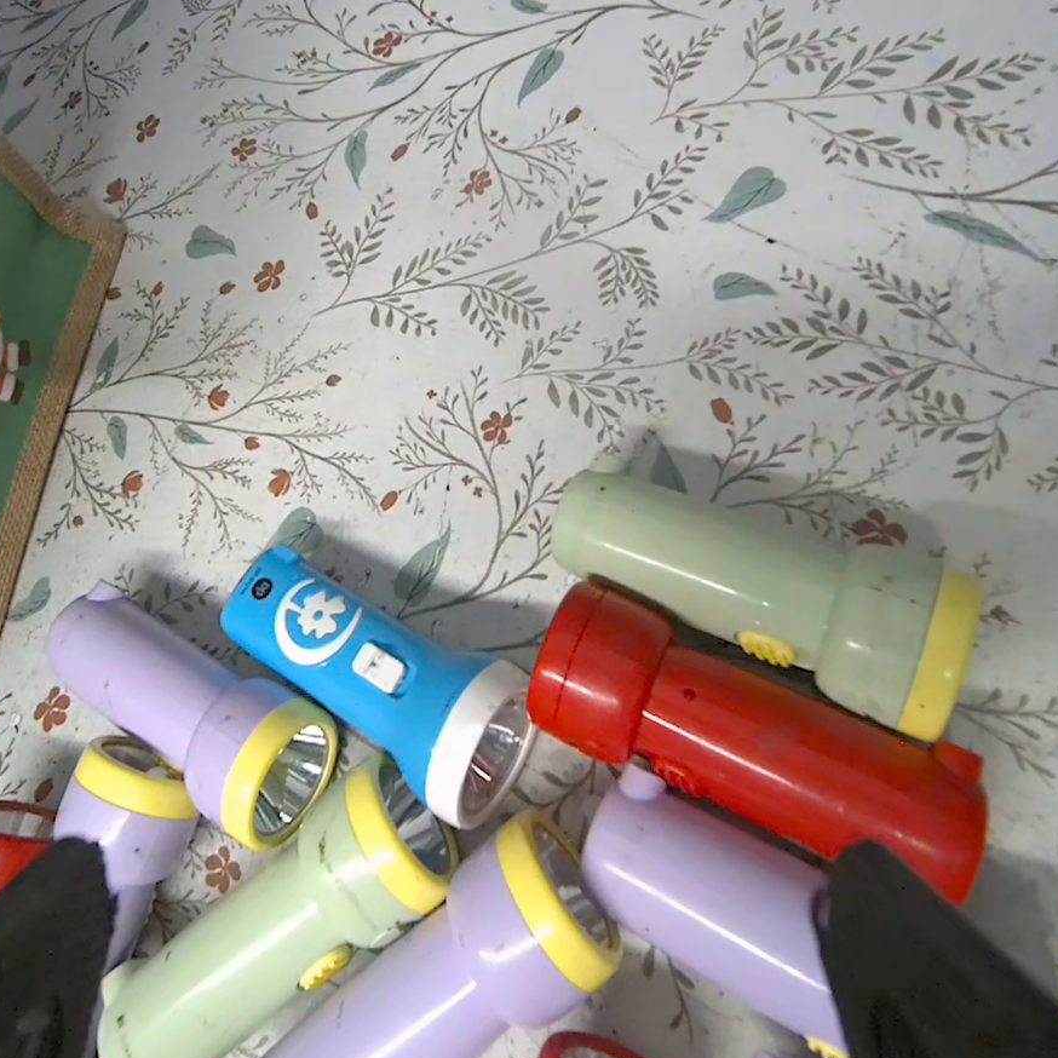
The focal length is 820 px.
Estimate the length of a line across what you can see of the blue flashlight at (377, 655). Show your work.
Physical size ≈ 11.4 cm
Opposite edges: (260, 556), (516, 773)
Size in the image = sqrt((516 - 260)^2 + (773 - 556)^2) = 336 px
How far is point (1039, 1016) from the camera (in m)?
0.068
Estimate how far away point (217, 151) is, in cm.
42.7
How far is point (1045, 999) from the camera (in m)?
0.070
